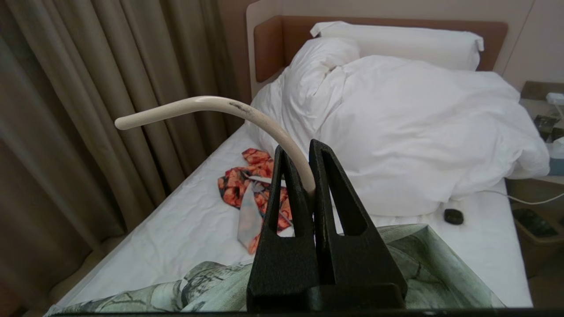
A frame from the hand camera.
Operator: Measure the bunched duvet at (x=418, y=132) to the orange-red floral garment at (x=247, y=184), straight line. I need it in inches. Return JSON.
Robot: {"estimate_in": 24.4}
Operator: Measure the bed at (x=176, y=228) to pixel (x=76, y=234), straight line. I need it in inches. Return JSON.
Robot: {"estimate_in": 36.0}
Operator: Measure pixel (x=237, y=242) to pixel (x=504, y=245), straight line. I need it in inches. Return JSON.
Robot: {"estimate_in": 31.0}
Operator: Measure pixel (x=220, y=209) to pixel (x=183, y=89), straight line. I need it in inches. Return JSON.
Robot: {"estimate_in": 39.4}
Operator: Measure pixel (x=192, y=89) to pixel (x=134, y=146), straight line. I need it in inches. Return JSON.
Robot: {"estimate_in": 21.5}
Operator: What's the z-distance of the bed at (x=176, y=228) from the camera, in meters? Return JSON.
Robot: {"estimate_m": 0.986}
